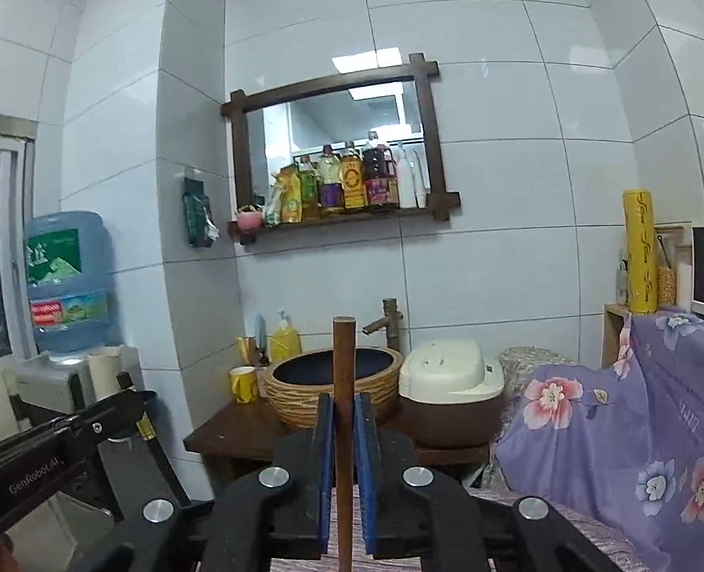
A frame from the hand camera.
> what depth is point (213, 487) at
99.3 cm
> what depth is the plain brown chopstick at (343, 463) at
11.5 cm
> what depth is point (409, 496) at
7.1 cm
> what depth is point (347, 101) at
120.7 cm
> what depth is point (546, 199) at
110.1 cm
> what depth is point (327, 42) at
119.0 cm
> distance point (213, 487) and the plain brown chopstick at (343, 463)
113.3 cm
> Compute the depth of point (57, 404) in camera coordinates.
71.7 cm
